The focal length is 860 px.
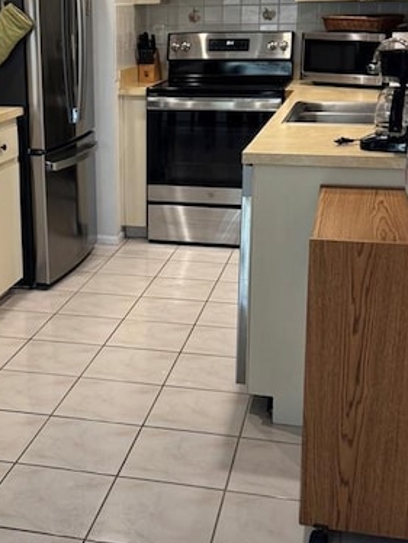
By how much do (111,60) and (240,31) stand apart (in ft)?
3.23

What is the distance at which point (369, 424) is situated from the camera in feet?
7.05

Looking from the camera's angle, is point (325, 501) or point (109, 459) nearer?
point (325, 501)

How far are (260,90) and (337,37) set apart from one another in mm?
529

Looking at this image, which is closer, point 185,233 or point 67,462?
point 67,462

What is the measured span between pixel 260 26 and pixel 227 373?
2.78m

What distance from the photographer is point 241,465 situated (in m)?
2.66

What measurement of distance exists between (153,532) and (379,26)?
11.1 feet

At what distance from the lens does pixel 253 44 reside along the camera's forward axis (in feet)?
17.1

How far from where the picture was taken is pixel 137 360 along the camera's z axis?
11.1ft

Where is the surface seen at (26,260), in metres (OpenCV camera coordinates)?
(-0.87, -0.05, 4.17)

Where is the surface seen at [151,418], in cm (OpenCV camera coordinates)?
(-18, 49, 292)

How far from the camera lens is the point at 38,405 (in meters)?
2.98

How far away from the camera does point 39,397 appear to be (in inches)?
120

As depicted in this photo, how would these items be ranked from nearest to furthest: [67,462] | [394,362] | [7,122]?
[394,362] < [67,462] < [7,122]

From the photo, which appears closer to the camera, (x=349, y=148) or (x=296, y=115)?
(x=349, y=148)

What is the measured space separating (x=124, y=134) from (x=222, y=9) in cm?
110

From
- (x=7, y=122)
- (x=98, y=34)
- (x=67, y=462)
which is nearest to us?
(x=67, y=462)

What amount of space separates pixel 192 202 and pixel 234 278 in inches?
26.2

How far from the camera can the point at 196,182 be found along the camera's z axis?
4.89m

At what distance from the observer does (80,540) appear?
7.43 feet

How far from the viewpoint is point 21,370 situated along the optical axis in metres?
3.26

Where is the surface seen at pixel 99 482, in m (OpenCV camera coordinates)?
(-0.31, 0.61, 2.53)
